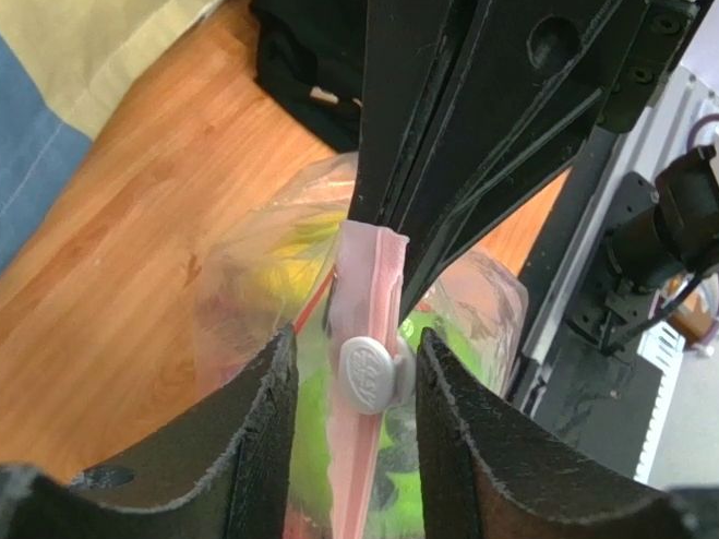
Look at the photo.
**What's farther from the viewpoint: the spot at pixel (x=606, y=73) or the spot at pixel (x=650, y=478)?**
the spot at pixel (x=650, y=478)

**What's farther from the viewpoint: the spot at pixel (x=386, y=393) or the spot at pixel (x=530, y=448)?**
the spot at pixel (x=386, y=393)

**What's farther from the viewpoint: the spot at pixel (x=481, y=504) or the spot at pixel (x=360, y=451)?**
the spot at pixel (x=360, y=451)

